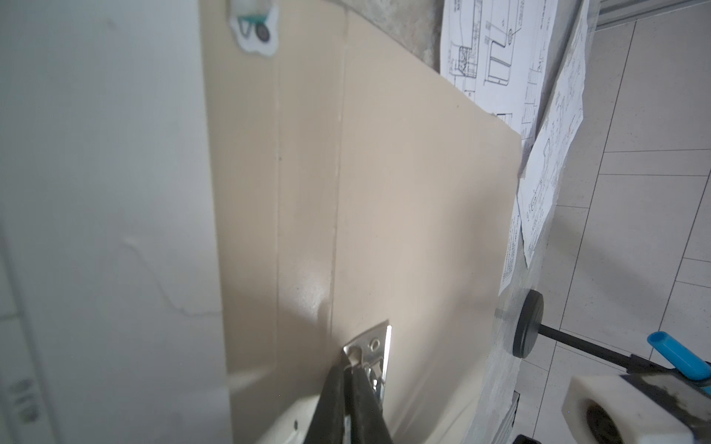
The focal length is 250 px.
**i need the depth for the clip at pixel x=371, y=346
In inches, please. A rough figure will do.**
4 inches

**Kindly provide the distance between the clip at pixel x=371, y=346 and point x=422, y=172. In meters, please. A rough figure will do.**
0.08 meters

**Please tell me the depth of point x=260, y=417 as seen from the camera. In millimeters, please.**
82 millimeters

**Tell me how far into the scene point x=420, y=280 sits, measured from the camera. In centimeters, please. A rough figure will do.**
13 centimeters

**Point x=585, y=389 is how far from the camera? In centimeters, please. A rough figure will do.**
13 centimeters

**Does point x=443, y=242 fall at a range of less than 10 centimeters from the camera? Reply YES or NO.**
NO

